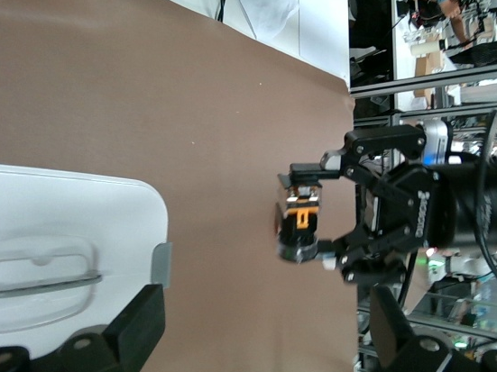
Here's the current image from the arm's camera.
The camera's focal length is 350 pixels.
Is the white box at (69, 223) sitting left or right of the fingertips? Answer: Left for the white box at (69, 223).
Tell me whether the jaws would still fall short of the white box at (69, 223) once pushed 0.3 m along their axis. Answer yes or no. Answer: No.
